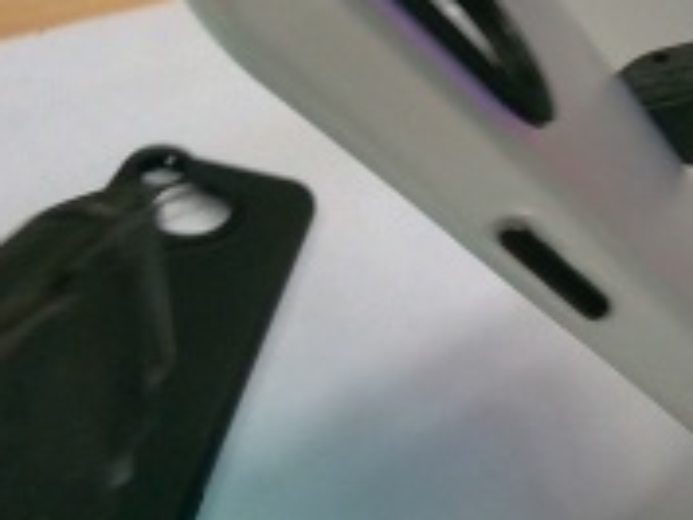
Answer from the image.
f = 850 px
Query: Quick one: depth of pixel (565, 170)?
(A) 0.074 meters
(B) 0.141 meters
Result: A
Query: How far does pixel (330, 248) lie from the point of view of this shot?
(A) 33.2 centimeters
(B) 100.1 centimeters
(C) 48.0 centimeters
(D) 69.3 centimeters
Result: A
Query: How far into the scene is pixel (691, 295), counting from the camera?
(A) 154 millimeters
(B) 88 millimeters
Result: B
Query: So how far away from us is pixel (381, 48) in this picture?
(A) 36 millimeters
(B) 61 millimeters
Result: B
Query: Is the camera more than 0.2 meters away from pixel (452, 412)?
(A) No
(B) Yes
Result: B
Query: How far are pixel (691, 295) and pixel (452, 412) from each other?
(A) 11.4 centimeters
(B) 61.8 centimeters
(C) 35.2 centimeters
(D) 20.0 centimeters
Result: D
